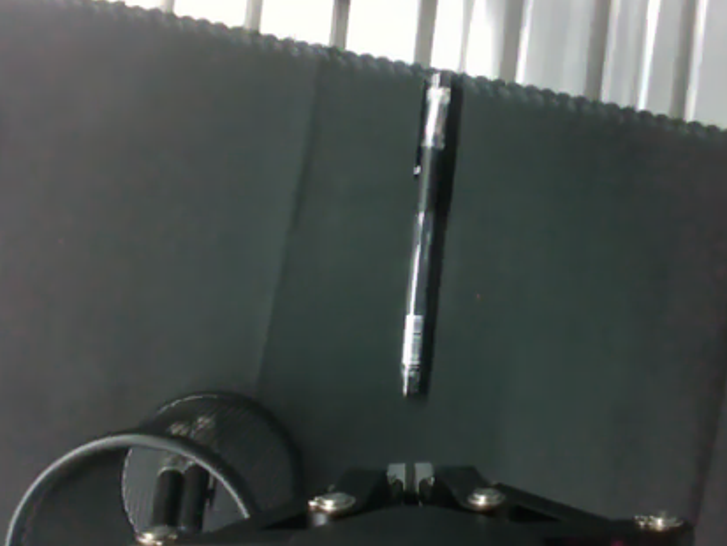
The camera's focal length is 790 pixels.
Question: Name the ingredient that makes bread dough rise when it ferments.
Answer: Yeast

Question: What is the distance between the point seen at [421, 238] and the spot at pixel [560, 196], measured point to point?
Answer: about 67 mm

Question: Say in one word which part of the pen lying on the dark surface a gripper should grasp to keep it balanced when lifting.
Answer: Middle

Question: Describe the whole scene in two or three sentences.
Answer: A dark pen with a pale label near one end lies on a dark mat whose far edge looks stitched or scalloped. Beyond the mat is a bright, ribbed surface. A black gripper with metal screws reaches in from the bottom, and a round dark container holding slim objects sits at the lower left, with a curved cable or rim in front of it.

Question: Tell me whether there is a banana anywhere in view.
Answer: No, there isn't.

